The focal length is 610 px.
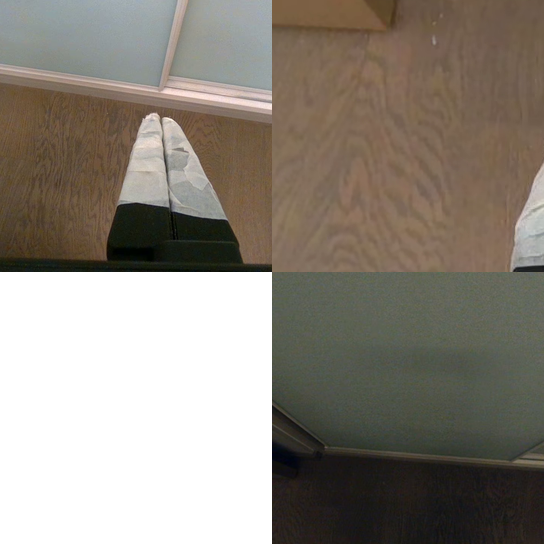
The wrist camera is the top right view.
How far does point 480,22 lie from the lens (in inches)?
29.11

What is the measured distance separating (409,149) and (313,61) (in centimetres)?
16.1

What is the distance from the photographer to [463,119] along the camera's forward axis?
718 millimetres

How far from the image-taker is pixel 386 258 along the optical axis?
0.707 m

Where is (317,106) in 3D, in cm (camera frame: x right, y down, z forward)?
(-10.2, -3.7, 76.3)

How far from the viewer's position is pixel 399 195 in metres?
0.717

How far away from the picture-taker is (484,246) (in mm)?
683

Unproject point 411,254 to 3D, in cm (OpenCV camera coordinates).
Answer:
(0.6, 12.8, 70.1)

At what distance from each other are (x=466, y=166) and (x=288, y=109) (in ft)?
0.722

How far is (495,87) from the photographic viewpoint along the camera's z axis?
28.21 inches

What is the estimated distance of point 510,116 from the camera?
705 millimetres

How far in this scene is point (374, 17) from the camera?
71.3 centimetres

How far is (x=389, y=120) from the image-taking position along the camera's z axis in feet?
2.421

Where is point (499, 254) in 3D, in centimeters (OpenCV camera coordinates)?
(9.9, 12.7, 67.5)
